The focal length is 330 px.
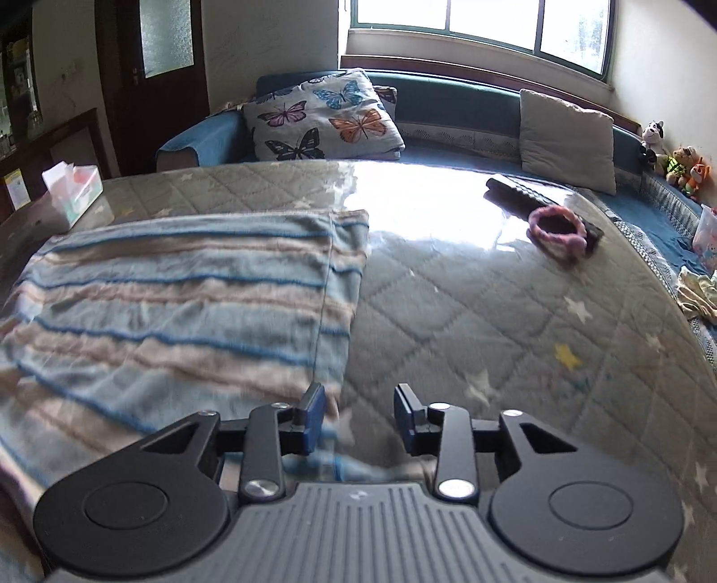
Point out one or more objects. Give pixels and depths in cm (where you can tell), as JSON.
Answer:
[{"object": "butterfly cushion", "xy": [322, 119], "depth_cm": 122.7}, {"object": "dark remote", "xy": [520, 195], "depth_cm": 35.9}, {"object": "pink hair ring", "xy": [556, 229]}]

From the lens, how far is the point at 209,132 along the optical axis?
111.5 cm

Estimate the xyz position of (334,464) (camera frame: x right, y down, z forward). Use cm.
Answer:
(-1.2, 7.6, 15.2)

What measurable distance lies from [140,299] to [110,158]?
2.523 metres

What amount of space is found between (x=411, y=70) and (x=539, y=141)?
2.832 feet

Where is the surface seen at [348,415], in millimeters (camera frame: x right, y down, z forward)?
(-5, 56, 174)

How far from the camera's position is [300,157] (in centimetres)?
122.2

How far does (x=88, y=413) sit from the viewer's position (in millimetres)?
155

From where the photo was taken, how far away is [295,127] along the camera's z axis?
121.3 centimetres

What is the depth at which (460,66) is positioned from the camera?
155.1 cm

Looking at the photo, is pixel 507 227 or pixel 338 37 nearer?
pixel 507 227

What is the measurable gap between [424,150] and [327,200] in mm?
1334

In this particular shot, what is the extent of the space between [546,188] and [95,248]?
61.3 cm

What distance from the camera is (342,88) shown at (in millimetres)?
1263

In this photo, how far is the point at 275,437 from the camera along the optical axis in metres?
0.076

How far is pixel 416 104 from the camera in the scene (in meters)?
1.429

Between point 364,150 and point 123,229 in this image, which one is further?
point 364,150

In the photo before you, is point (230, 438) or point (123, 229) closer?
point (230, 438)
